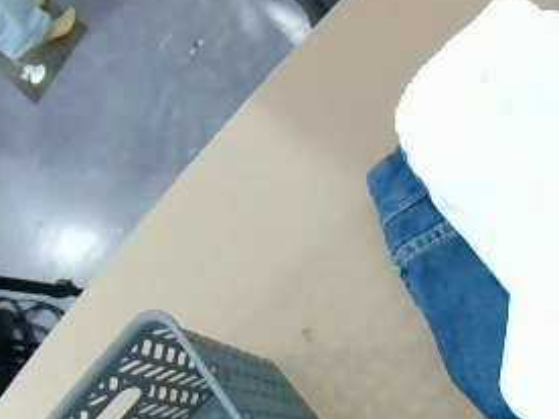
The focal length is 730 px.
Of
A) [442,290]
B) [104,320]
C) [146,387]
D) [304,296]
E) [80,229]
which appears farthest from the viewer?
[80,229]

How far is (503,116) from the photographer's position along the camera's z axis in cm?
42.3

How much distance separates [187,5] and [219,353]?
5.467 feet

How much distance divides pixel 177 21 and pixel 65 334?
4.851 ft

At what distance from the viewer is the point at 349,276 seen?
0.52 meters

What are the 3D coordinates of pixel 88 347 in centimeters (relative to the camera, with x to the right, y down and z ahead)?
(-16.9, 11.6, 61.9)

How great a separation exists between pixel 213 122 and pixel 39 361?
1.20 meters

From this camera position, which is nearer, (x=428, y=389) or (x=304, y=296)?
(x=428, y=389)

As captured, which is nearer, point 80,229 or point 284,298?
point 284,298

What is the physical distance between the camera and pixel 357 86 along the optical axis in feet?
1.84

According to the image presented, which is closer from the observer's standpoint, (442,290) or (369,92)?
(442,290)

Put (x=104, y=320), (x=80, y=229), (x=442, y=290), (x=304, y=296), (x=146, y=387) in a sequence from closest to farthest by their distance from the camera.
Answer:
(x=442, y=290) < (x=146, y=387) < (x=304, y=296) < (x=104, y=320) < (x=80, y=229)

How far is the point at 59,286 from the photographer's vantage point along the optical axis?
1723mm

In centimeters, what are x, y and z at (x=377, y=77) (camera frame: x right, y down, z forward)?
(7.3, -10.2, 55.3)

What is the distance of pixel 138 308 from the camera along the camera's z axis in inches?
23.72

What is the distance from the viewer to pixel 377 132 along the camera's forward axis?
539 mm

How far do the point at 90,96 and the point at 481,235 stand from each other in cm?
179.0

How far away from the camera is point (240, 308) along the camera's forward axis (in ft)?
1.81

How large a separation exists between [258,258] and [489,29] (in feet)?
0.79

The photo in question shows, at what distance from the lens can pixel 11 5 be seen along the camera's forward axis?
1953 mm

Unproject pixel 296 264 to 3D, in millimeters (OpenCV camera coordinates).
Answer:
(12, 40, 539)

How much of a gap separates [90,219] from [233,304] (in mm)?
1430

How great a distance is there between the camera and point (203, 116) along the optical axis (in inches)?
71.30
